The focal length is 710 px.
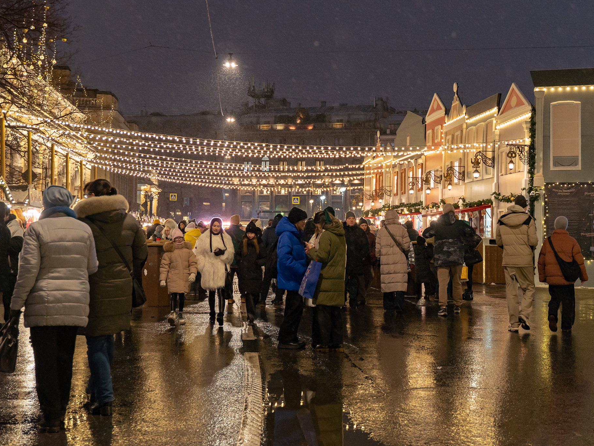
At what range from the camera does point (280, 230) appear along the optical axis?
368 inches

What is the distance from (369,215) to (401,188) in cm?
587

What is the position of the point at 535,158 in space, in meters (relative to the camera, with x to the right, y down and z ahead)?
(7.59, -2.07, 22.77)

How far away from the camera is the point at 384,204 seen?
4798 cm

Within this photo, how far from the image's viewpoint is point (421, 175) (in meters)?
38.8

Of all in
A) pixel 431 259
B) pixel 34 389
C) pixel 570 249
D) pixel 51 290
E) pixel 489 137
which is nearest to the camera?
pixel 51 290

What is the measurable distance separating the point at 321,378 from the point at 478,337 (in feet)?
12.4

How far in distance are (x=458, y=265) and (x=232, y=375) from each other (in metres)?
7.15

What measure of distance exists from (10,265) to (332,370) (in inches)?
194

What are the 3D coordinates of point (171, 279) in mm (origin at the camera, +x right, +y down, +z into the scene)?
(-2150, 969, 12053)

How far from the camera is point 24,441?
5065 mm

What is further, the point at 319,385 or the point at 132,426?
the point at 319,385

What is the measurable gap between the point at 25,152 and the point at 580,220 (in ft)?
60.7

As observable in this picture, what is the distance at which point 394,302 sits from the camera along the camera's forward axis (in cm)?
1422

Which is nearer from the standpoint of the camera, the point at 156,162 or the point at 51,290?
the point at 51,290

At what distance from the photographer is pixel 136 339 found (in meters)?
9.88

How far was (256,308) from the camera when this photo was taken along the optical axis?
14.7 metres

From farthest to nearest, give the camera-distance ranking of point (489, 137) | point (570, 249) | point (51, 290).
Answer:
point (489, 137)
point (570, 249)
point (51, 290)

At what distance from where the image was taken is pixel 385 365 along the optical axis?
8131 millimetres

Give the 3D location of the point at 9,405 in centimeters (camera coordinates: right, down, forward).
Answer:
(-253, 160, 613)

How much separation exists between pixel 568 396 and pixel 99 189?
15.4 ft

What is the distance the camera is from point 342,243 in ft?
29.7

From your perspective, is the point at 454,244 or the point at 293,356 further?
the point at 454,244
